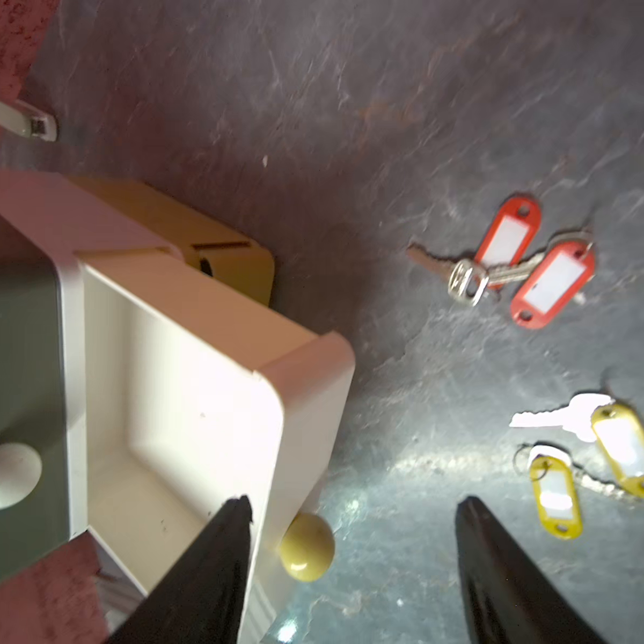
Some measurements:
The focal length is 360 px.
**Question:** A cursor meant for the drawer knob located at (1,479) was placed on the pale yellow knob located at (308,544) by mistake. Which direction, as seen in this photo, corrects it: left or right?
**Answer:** left

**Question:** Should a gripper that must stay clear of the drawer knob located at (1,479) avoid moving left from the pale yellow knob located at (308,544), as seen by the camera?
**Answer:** yes

